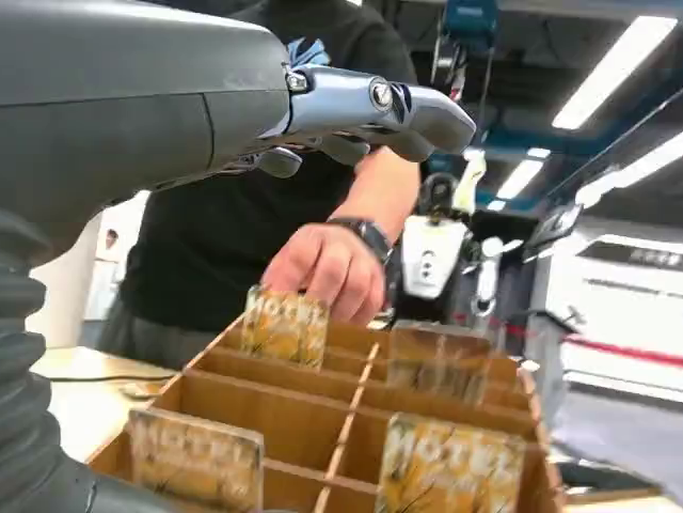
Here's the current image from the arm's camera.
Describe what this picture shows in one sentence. A grey robotic hand and arm extend over a divided brown box with cards reading 'HOTEL' in it, while a person in a dark shirt reaches toward one of the cards in an indoor space with bright ceiling lights.
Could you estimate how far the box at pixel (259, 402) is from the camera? ~9.2 inches
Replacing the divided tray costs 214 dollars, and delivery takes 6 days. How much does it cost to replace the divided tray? 214 dollars
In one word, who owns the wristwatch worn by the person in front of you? Unknown
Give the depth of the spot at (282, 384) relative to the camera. ~10.1 inches
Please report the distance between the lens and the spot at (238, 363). ~10.3 inches
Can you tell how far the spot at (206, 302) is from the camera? ~28.7 inches
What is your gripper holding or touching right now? Nothing that can be seen
